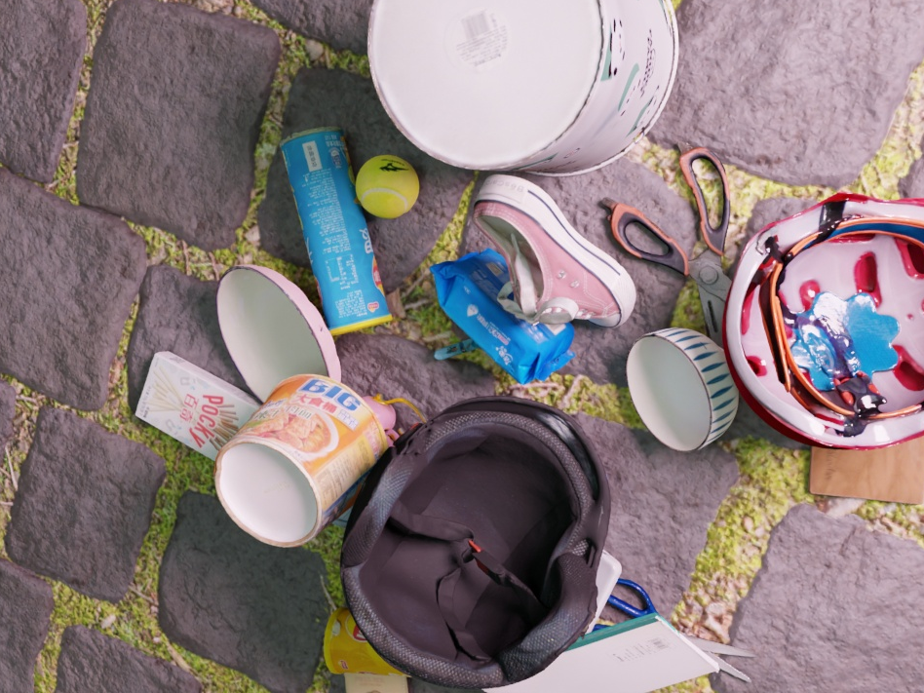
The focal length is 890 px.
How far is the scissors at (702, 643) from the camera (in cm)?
90.9
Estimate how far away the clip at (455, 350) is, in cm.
94.4
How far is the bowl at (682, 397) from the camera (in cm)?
84.0
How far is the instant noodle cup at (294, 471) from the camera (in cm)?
88.0
